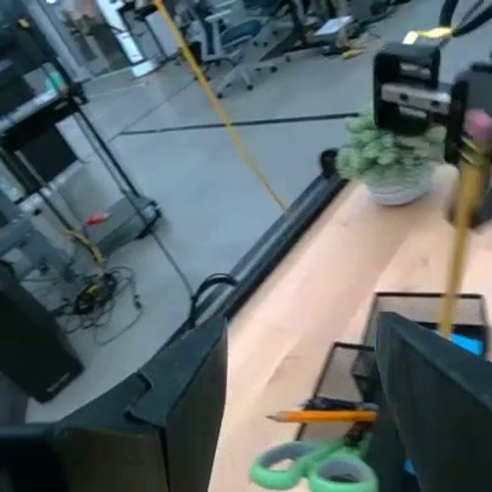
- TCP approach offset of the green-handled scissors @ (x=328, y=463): 110 mm
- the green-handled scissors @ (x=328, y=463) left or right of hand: Right
